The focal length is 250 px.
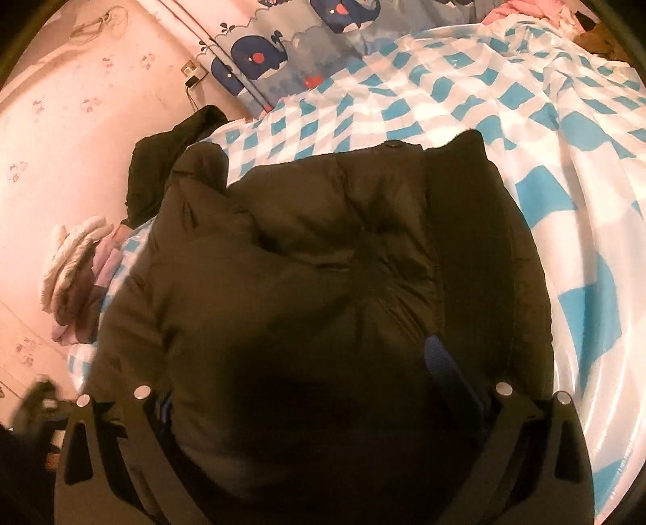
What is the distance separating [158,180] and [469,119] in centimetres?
104.0

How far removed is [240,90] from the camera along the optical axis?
2.624 ft

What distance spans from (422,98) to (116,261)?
2.949 feet

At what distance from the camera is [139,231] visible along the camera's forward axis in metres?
0.697

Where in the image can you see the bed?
(544,120)

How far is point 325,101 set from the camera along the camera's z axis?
1.775 feet

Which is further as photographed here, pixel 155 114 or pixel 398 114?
pixel 155 114

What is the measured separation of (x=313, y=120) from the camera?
0.547m

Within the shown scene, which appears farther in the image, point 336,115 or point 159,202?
point 159,202

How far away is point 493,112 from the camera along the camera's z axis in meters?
0.217

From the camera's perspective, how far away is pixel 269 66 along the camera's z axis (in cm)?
76.4

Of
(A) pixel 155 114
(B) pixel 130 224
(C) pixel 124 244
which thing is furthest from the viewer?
(A) pixel 155 114

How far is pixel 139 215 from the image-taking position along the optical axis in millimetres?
774

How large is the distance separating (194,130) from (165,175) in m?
0.220

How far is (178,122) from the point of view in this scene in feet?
3.458

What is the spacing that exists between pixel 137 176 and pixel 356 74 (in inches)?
36.50

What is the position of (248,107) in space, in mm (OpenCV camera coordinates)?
(-325, -690, 861)

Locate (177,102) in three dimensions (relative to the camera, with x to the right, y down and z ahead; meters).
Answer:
(-0.819, -0.930, 0.964)
